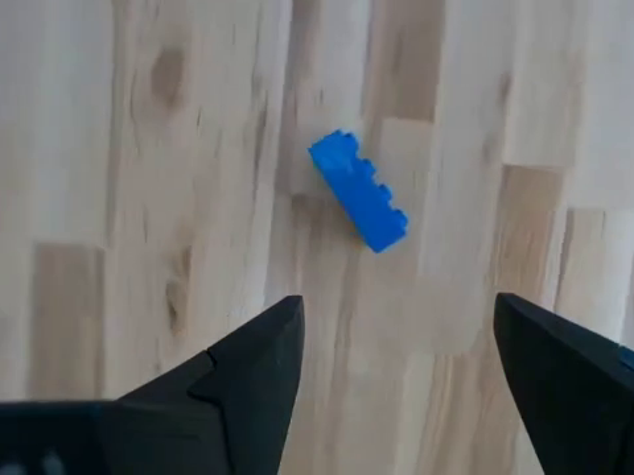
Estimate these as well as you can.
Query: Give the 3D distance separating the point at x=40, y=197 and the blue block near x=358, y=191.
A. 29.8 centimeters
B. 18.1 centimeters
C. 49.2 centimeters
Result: B
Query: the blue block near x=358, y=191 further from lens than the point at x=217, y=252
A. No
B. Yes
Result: A
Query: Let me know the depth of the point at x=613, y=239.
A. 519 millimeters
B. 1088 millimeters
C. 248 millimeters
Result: C
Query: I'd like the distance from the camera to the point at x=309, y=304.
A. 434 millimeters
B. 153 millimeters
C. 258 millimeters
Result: C
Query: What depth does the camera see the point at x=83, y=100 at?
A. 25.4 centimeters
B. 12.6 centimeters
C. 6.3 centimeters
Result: A
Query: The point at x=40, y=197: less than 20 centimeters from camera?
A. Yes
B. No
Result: B
